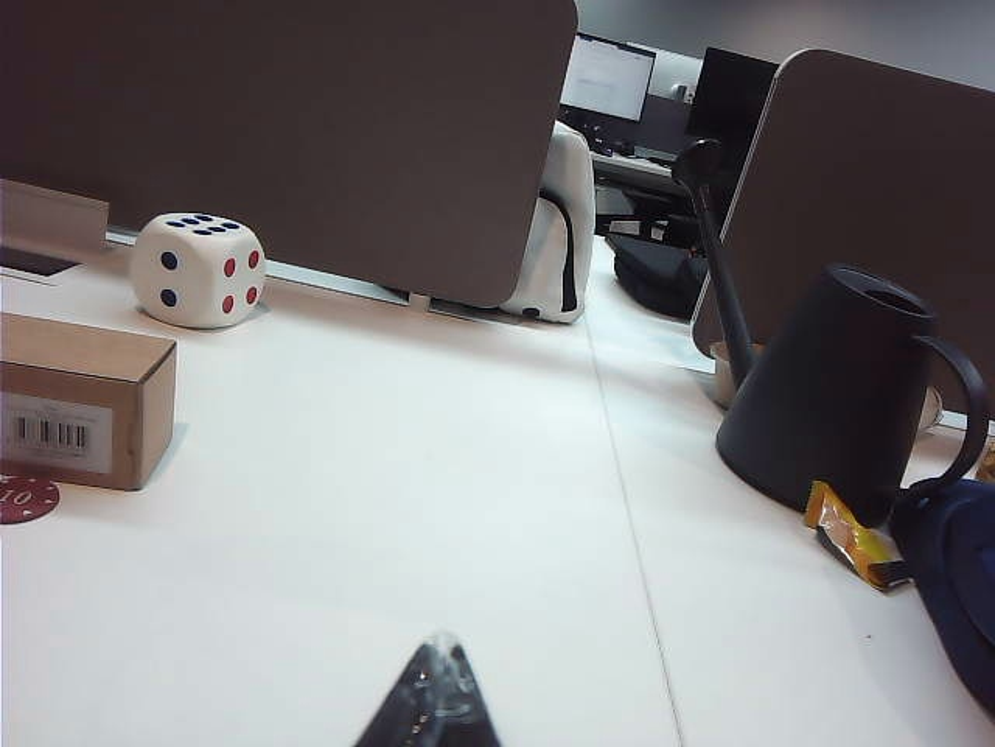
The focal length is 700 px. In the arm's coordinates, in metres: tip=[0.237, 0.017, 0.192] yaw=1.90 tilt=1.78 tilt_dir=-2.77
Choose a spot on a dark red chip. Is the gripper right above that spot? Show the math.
Dark red chip: at (28, 498)
Going straight down, the gripper lands: below the image
Offset right in the image ≈ -0.213 m
Offset up in the image ≈ 0.243 m
Image right, in the arm's axes = (cos(yaw), sin(yaw)) = (cos(1.90), sin(1.90)) = (-0.323, 0.946)
Image up, in the arm's axes = (-sin(yaw), cos(yaw)) = (-0.946, -0.323)
Move = offset right × image right + offset up × image up = -0.213 × (-0.323, 0.946) + 0.243 × (-0.946, -0.323) = (-0.161, -0.280) m
Goal = tip + move = (0.237, 0.017) + (-0.161, -0.280) = (0.076, -0.263) m
Distance to move = √((-0.161)² + (-0.280)²) = 0.323 m
Lined up (within 0.02 m)? 0.323 ≥ 0.02, so no
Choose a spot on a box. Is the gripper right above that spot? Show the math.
Box: at (87, 392)
Going straight down, the gripper lands: below the image
Offset right in the image ≈ -0.195 m
Offset up in the image ≈ 0.264 m
Image right, in the arm's axes = (cos(yaw), sin(yaw)) = (cos(1.90), sin(1.90)) = (-0.323, 0.946)
Image up, in the arm's axes = (-sin(yaw), cos(yaw)) = (-0.946, -0.323)
Move = offset right × image right + offset up × image up = -0.195 × (-0.323, 0.946) + 0.264 × (-0.946, -0.323) = (-0.187, -0.270) m
Goal = tip + move = (0.237, 0.017) + (-0.187, -0.270) = (0.050, -0.253) m
Distance to move = √((-0.187)² + (-0.270)²) = 0.328 m
Lined up (within 0.02 m)? 0.328 ≥ 0.02, so no
